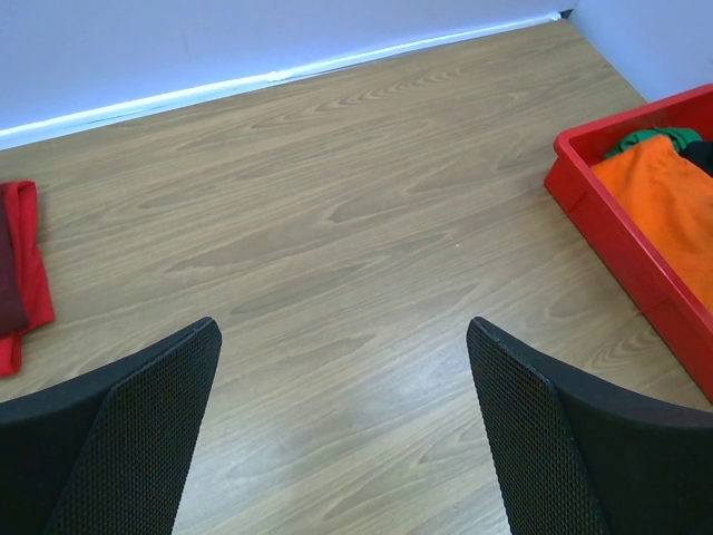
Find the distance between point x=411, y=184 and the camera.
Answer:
Around 0.556 metres.
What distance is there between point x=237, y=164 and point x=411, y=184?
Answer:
Somewhere around 0.220 metres.
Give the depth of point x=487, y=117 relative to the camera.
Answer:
Estimated at 0.624 metres.
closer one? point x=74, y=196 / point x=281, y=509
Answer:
Should be point x=281, y=509.
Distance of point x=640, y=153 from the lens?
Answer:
Estimated at 0.514 metres.
